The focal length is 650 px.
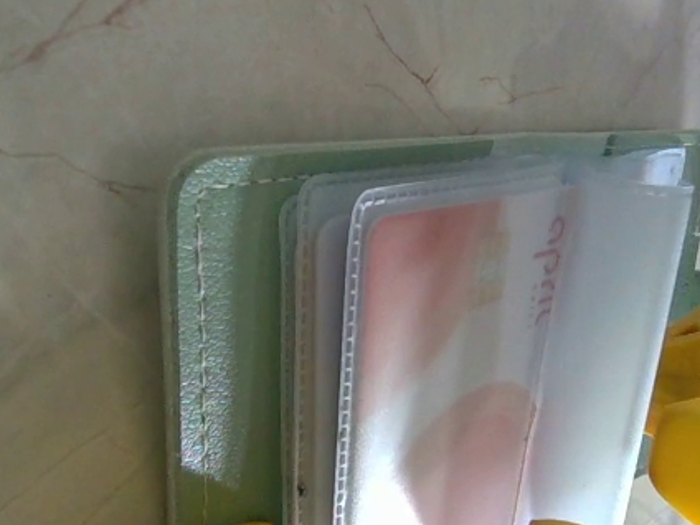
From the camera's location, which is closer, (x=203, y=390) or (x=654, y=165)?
(x=203, y=390)

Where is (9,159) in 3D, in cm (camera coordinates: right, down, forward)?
(-3.2, -1.0, 6.5)

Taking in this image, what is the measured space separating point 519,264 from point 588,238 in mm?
21

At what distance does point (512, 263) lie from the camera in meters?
0.106

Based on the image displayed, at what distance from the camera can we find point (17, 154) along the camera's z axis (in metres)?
0.065

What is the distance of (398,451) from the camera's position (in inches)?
3.76

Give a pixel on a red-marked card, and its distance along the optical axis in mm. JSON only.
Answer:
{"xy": [446, 342], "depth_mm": 98}

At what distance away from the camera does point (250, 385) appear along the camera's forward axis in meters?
0.082

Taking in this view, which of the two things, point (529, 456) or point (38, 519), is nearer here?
point (38, 519)

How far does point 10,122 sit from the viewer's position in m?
0.064

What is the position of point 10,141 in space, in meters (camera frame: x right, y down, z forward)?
(-0.032, -0.011, 0.065)

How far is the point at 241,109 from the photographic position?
0.081 m

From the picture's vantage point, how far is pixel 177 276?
0.074m

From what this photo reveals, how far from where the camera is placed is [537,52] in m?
0.120

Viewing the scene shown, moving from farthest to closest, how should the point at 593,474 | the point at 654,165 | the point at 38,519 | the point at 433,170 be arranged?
the point at 654,165 > the point at 593,474 > the point at 433,170 > the point at 38,519

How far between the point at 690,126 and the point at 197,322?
0.160 metres

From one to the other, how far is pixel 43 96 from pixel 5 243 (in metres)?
0.015

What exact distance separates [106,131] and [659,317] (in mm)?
95
